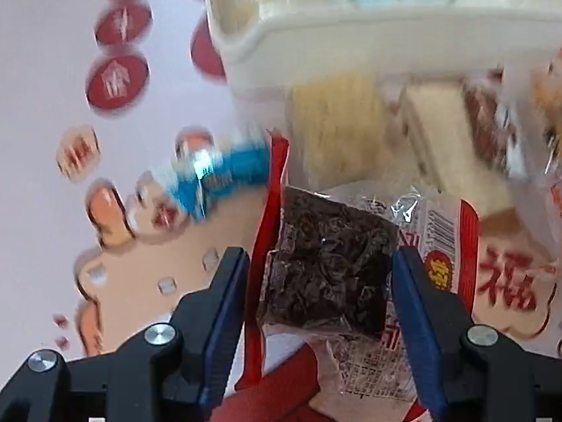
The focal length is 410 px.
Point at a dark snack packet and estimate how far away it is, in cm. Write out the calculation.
Location: (330, 264)
Endpoints: (319, 330), (342, 204)
Size in the image = √((342 - 319)² + (330 - 204)²) = 128 px
True size ≈ 3.5 cm
Distance = focal length × true size / size in the image = 410 × 3.5 / 128 = 11.2 cm
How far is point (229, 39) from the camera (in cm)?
23.4
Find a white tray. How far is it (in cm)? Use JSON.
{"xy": [388, 49], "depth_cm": 27.1}
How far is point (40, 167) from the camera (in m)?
0.252
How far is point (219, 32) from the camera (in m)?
0.235
